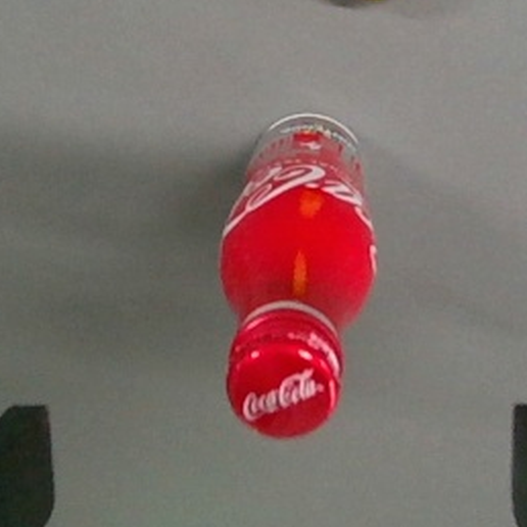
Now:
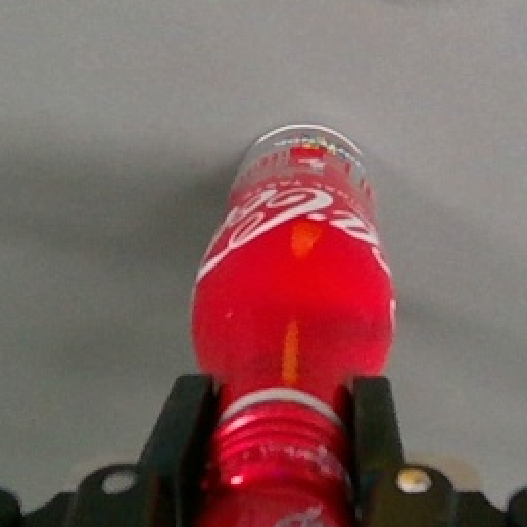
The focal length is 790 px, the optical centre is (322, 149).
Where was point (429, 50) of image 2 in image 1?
[439, 55]
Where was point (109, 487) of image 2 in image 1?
on the gripper
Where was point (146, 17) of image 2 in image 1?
[202, 40]
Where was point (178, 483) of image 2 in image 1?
on the gripper
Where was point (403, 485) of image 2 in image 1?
on the gripper
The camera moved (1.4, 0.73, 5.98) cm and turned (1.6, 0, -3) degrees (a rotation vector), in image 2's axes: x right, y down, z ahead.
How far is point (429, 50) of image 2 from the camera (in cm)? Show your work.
In image 1: (439, 55)
Lens distortion: small
Without the rotation = (439, 55) rotated by (-1.6, 0, 3) degrees = (443, 84)
Parallax in y = 84 - 50 = 34 px
Pixels from centre = 84 - 149 = -65 px
Depth = (focal length * move down - pixels from centre * move ahead) / parallax = (790 * 0.73 - (-65) * 5.98) / 34 = (576.7 - (-388.7)) / 34 = 965.4 / 34 = 28.4 cm
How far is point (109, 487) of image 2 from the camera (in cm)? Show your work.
In image 1: it moves with the camera, so can't triangulate
Estimated depth ~ 10.7 cm
